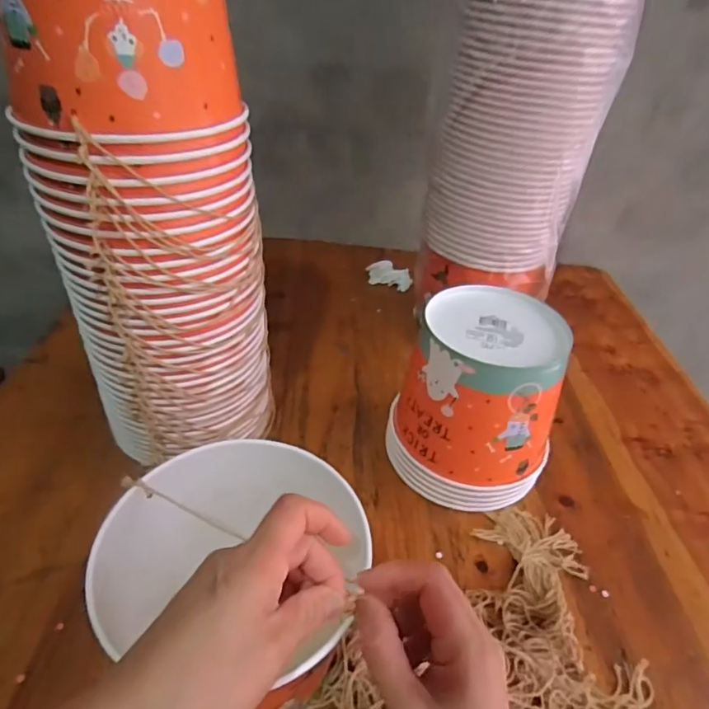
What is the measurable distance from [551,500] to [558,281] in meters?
0.453

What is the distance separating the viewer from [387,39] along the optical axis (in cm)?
71.7

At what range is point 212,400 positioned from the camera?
474 millimetres

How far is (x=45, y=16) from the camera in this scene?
290mm

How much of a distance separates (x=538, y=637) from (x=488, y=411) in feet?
0.576

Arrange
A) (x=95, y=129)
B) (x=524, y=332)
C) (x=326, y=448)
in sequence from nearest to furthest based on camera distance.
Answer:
(x=95, y=129)
(x=524, y=332)
(x=326, y=448)

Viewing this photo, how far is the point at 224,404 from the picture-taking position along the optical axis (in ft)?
1.599

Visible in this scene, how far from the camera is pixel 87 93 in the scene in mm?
308

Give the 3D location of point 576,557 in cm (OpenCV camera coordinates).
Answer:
(20.3, 18.6, 47.0)

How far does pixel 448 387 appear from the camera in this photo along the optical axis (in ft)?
1.453

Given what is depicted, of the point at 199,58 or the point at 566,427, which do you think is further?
the point at 566,427

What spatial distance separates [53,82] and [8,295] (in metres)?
0.910

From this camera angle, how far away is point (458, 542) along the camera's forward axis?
0.473m

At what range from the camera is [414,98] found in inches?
29.90

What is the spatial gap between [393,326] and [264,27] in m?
0.442

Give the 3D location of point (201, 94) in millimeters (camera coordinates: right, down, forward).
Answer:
(-101, -172, 339)

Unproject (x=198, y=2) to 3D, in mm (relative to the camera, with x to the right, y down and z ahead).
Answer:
(-97, -218, 318)

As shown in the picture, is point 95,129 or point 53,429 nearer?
point 95,129

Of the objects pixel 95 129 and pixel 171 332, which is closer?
pixel 95 129

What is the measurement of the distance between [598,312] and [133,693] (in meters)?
0.793

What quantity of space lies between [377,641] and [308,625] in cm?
3.7

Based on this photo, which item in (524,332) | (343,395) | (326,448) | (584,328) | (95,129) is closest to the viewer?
(95,129)

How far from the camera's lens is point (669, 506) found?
0.525 metres
